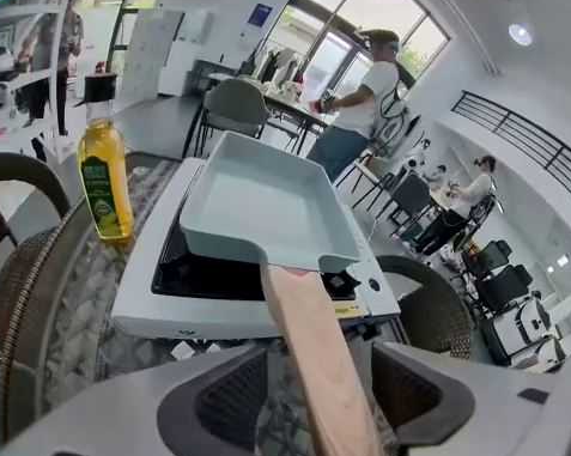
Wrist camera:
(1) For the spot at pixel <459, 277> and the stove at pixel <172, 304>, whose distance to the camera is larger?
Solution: spot at pixel <459, 277>
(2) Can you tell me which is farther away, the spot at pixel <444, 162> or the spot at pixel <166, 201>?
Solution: spot at pixel <444, 162>
